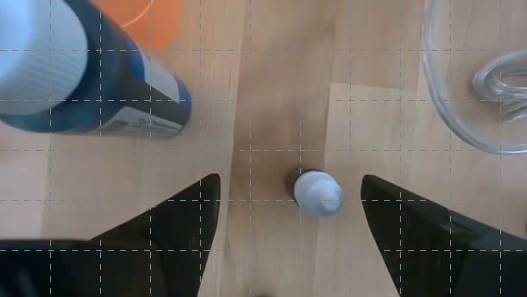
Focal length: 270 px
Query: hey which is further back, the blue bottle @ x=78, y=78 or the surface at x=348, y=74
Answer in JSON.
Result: {"answer": "surface at x=348, y=74"}
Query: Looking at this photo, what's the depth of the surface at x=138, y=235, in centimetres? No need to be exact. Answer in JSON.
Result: {"answer_cm": 6}
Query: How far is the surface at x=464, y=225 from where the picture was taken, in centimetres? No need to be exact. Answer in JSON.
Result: {"answer_cm": 7}
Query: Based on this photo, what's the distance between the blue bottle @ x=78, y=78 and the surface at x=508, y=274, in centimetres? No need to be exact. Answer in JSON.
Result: {"answer_cm": 9}
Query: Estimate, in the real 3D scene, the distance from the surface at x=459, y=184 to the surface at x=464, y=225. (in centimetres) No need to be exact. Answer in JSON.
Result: {"answer_cm": 9}
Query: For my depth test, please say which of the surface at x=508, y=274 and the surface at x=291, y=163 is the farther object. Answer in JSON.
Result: {"answer": "surface at x=291, y=163"}
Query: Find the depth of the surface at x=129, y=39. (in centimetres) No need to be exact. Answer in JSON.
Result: {"answer_cm": 7}
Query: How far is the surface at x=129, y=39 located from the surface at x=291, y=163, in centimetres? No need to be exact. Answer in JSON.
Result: {"answer_cm": 9}
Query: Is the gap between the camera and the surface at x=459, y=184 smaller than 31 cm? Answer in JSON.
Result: {"answer": true}
